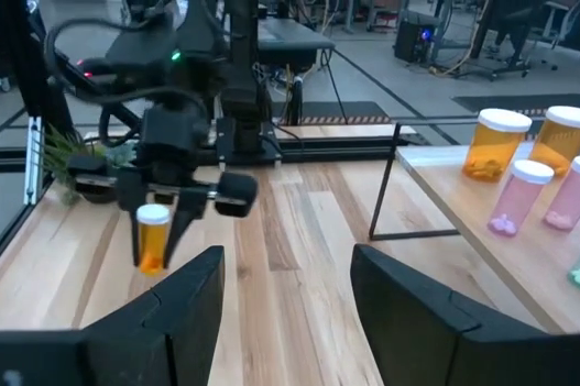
> Which horizontal direction, as seen in the wrist camera image, should the white cap at (501, 120) be moved so it's aligned with the gripper?
Left.
> Suppose the gripper extends 8 inches forward. Do the fingertips end up short of the point level with the white-capped pink bottle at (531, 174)? True or false?
False.
> If I nudge the gripper to the left, will it move toward the white-capped pink bottle? True or false?
False.
> After a forward step of 5 inches, would the gripper's fingertips sit beyond the white cap at (501, 120)? True or false?
False.
